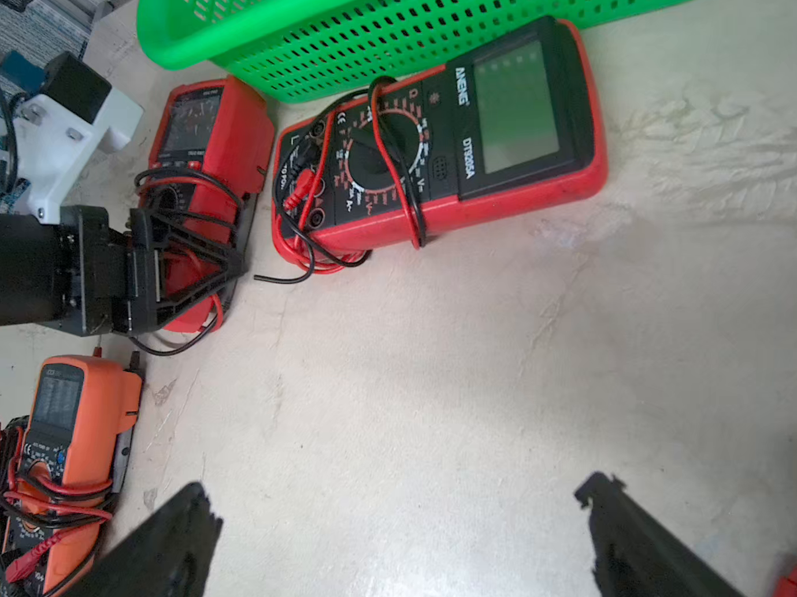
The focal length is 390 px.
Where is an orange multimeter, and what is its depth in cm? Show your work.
Pixel: (67, 466)
Endpoints: (8, 460), (114, 496)
Apparent span = √((114 - 8)² + (496 - 460)²) = 112 px
True span ≈ 8.6 cm
Depth = focal length · true span / apparent span = 390 · 8.6 / 112 = 29.9 cm
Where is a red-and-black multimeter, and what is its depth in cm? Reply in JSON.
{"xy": [495, 126], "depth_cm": 19.1}
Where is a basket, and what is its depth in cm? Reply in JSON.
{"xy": [395, 11], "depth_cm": 19.8}
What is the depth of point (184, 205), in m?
0.269
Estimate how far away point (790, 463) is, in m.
0.143
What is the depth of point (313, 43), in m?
0.227
